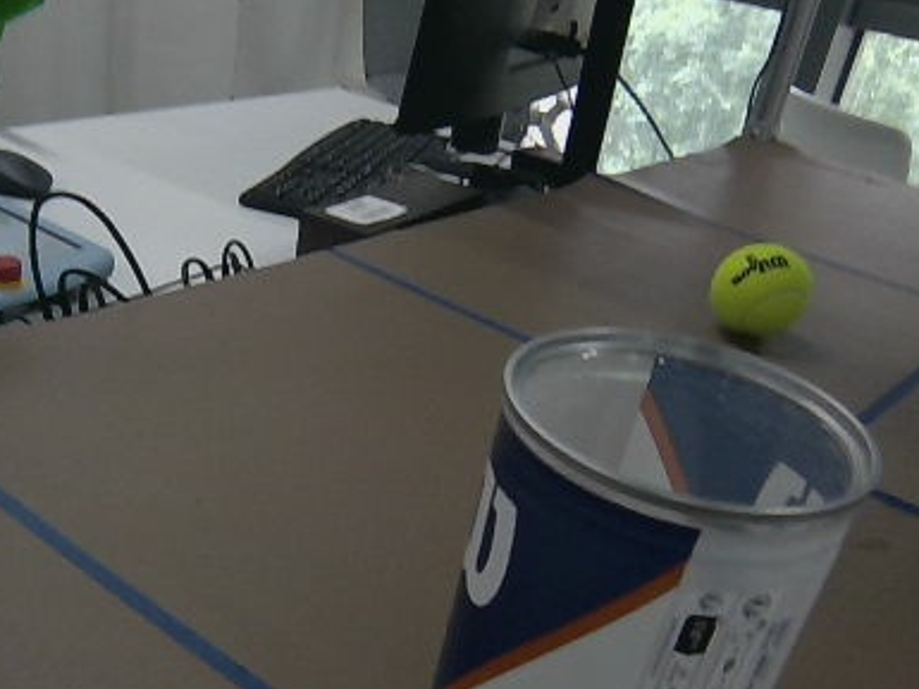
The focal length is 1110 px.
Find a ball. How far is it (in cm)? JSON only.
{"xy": [765, 280], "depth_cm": 78.7}
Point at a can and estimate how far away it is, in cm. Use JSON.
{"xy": [605, 511], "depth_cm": 20.2}
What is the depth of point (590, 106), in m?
1.217
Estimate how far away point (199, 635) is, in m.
0.468
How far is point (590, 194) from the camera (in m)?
1.083
